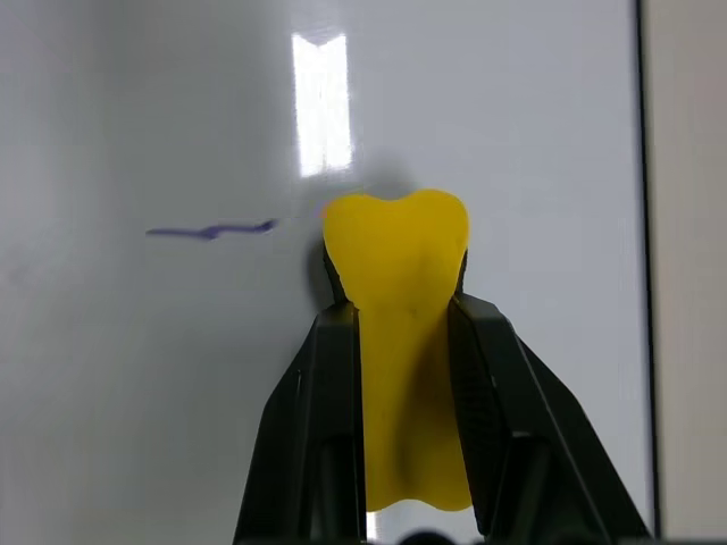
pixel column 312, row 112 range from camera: 11 cm.
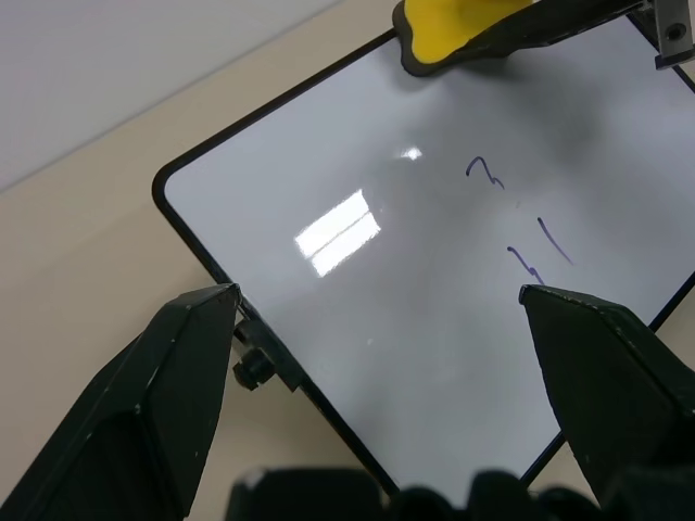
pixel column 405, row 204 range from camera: 17 cm.
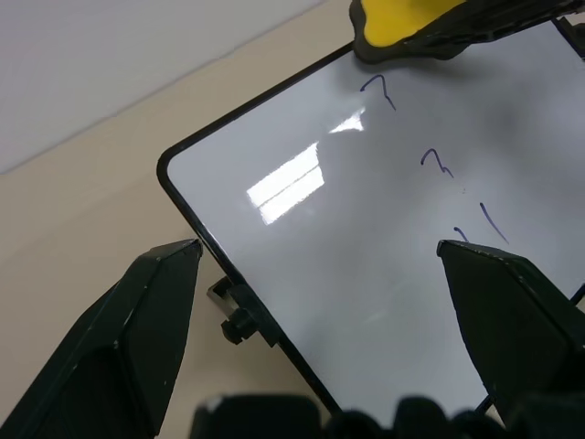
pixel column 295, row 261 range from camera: 14 cm.
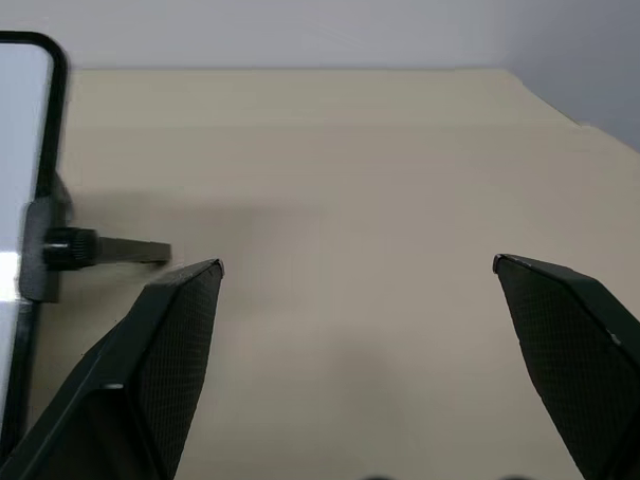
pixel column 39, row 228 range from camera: 15 cm.
